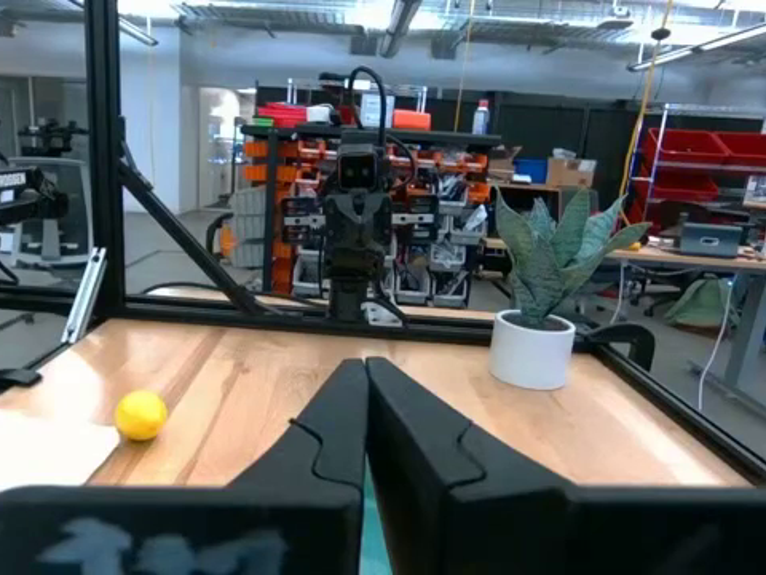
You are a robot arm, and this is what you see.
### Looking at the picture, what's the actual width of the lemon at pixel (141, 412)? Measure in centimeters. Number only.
4.3

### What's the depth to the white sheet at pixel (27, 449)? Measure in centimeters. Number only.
41.7

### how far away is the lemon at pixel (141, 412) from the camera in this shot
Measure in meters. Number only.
0.447

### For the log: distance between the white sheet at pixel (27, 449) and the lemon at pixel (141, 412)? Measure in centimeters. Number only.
9.1

